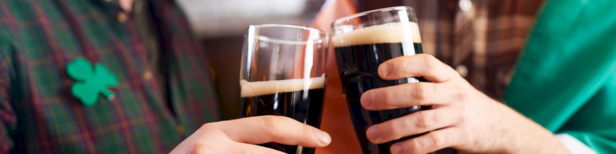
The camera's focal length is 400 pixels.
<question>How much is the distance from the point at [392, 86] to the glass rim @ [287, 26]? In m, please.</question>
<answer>approximately 0.119 m</answer>
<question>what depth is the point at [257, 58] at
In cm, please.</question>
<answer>approximately 40.7 cm</answer>
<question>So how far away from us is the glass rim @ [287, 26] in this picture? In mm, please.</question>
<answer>approximately 402 mm</answer>
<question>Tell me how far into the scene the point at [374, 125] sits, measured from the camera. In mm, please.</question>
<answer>approximately 416 mm</answer>
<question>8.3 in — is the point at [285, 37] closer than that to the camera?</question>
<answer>no</answer>
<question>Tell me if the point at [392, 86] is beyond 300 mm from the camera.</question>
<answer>yes</answer>
